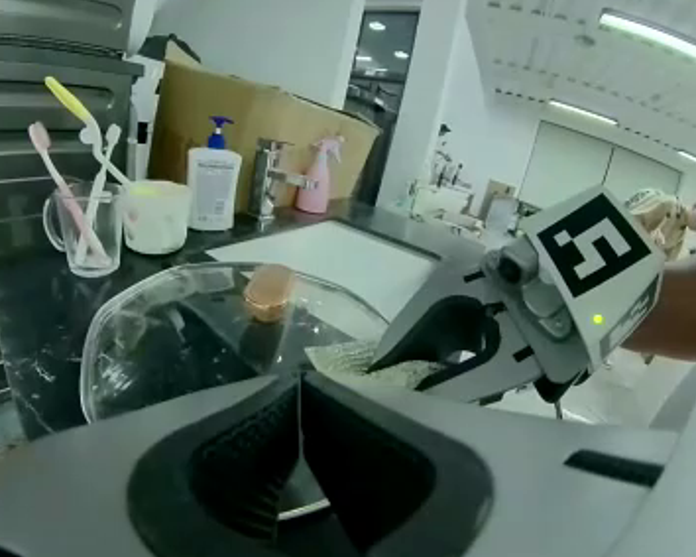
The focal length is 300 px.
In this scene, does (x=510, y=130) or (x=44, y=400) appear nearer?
(x=44, y=400)

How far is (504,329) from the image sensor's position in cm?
19.5

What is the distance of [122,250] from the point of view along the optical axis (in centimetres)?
33.9

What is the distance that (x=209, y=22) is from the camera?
1198mm

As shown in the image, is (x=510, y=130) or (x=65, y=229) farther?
(x=510, y=130)

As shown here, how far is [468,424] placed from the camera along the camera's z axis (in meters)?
0.070

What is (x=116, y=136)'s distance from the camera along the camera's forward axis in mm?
275

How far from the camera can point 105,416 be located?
15.1cm

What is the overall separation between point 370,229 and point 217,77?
568mm

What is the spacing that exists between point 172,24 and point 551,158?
24.306ft

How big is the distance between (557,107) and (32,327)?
7.493m

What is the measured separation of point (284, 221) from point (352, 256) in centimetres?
19.2

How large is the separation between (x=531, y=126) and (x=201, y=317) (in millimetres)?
7570

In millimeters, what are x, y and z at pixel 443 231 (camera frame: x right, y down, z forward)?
(321, -152, 986)

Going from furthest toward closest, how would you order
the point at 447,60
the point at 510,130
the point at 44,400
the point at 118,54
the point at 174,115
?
the point at 510,130 > the point at 447,60 > the point at 174,115 > the point at 118,54 > the point at 44,400

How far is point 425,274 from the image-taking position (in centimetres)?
59.9

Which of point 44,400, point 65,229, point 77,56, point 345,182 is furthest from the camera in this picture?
point 345,182

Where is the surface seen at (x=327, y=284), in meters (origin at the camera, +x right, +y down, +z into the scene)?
(-0.028, 0.008, 0.408)

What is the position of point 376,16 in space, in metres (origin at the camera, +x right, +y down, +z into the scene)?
(0.772, -4.942, 4.452)

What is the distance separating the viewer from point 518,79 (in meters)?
4.411

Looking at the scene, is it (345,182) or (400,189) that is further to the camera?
(400,189)

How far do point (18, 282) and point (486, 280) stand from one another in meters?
0.460

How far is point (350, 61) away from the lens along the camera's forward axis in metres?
1.089
